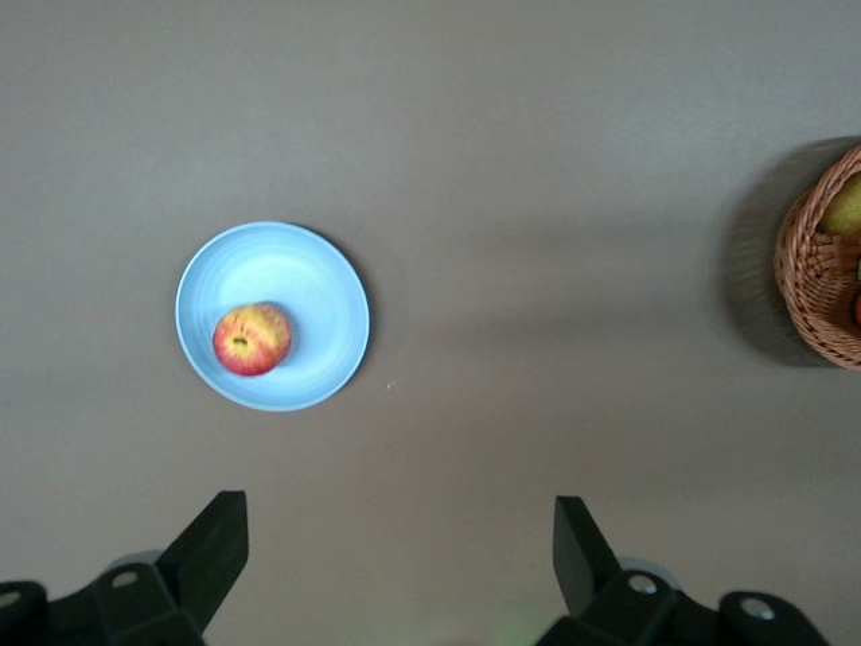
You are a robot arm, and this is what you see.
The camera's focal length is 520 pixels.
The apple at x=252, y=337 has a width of 7.5 centimetres.
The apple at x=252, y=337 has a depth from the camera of 49.8 centimetres.
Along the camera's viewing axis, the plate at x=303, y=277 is 54.9 centimetres out.
